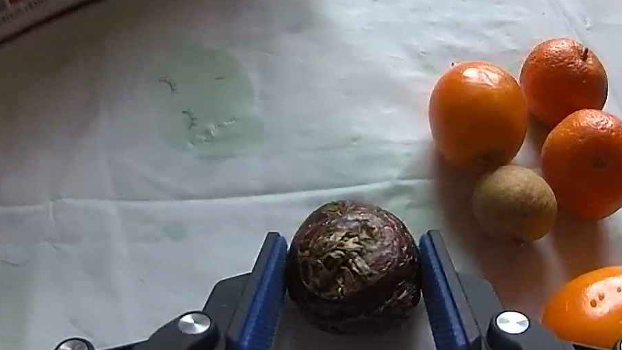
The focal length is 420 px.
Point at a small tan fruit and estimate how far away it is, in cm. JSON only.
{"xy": [514, 204], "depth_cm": 12.4}
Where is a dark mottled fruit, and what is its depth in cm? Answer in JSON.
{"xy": [351, 272], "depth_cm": 10.6}
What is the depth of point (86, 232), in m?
0.13
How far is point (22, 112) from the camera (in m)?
0.15
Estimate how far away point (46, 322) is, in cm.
10.5
